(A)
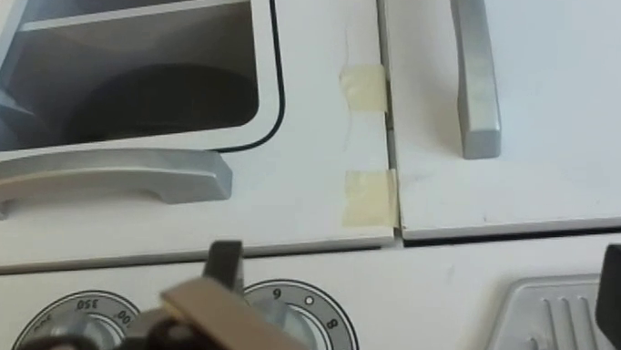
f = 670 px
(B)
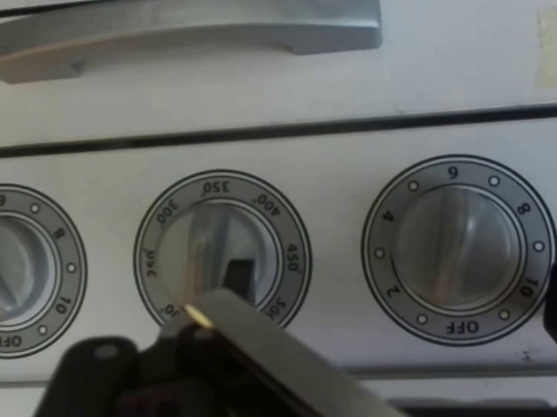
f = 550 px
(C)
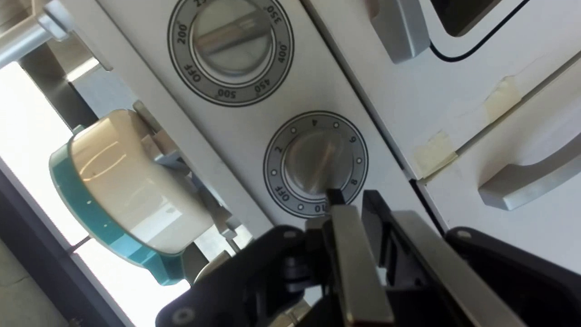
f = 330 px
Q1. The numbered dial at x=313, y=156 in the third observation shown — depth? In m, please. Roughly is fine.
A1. 0.17 meters.

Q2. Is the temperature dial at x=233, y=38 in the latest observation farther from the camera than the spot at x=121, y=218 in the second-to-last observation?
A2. No.

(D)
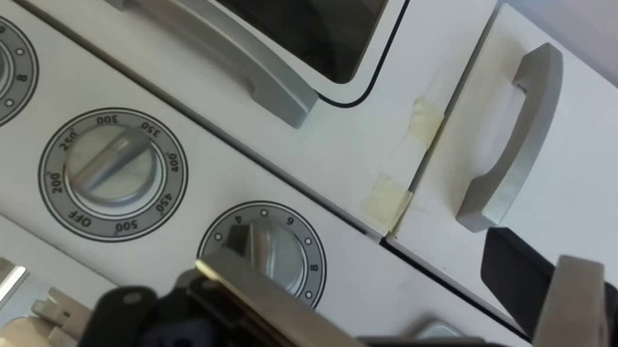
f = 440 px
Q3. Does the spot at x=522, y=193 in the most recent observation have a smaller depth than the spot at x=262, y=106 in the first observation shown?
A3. Yes.

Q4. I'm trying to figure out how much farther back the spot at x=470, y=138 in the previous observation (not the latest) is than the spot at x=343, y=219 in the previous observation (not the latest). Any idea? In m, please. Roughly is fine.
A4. 0.06 meters.

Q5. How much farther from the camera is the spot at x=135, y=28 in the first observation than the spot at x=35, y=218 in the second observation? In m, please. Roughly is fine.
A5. 0.17 meters.

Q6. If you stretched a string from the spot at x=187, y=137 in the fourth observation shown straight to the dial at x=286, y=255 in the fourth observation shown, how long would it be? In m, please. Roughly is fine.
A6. 0.07 meters.

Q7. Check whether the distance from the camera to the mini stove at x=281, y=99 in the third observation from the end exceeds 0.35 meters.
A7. No.

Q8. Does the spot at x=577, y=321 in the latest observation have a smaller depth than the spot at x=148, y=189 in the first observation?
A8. Yes.

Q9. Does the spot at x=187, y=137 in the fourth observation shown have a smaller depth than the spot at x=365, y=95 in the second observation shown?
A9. No.

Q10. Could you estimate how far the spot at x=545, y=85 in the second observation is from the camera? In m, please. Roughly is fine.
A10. 0.15 meters.

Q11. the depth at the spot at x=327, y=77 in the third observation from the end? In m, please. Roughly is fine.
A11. 0.16 meters.

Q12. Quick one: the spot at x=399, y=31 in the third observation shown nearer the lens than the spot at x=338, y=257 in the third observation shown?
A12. No.

